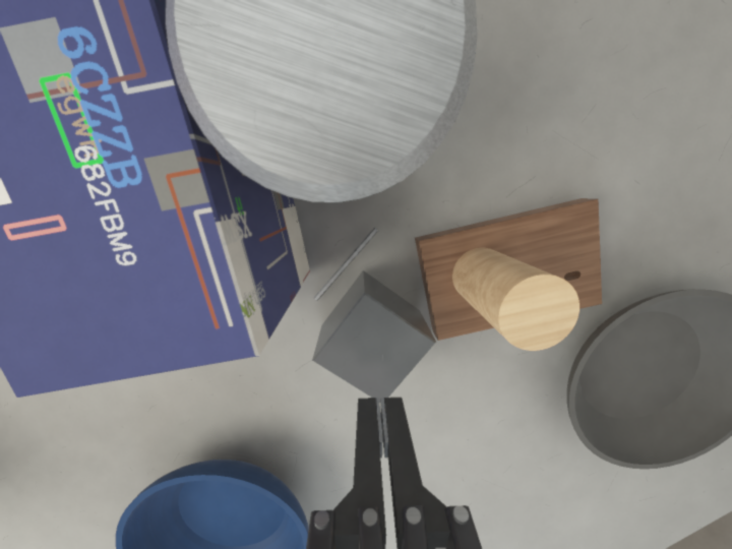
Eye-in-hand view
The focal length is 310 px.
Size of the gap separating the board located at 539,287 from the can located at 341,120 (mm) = 39
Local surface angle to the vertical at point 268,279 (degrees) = 0
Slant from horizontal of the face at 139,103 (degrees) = 0
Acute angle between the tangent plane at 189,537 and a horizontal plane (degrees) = 39
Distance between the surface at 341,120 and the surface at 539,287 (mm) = 102
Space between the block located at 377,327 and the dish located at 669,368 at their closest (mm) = 100
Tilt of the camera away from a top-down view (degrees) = 15
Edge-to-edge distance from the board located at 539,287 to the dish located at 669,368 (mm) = 9
